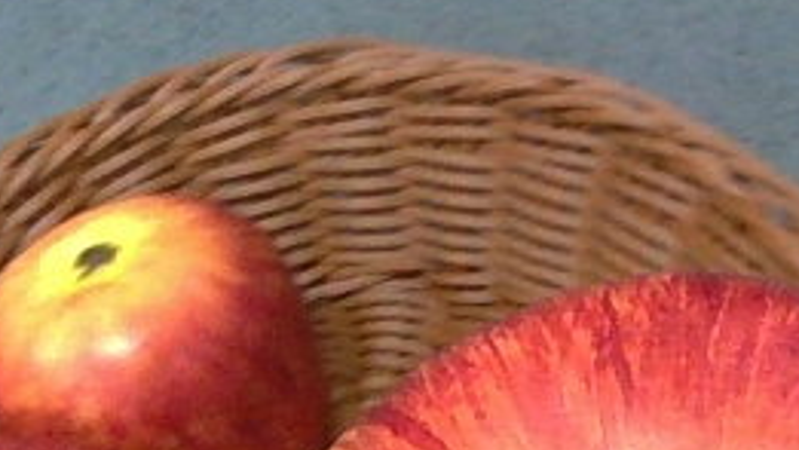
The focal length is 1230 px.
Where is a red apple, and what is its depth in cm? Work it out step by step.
Position in the image: (151, 335)
Edges: (6, 267), (326, 415)
Size in the image = sqrt((326 - 6)^2 + (415 - 267)^2) = 353 px
Real size ≈ 7.1 cm
Distance = focal length * real size / size in the image = 1230 * 7.1 / 353 = 24.7 cm
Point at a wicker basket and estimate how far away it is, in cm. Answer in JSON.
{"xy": [436, 191], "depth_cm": 30.7}
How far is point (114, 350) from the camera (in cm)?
22.9
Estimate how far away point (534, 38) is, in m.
0.410
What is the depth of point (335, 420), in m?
0.293
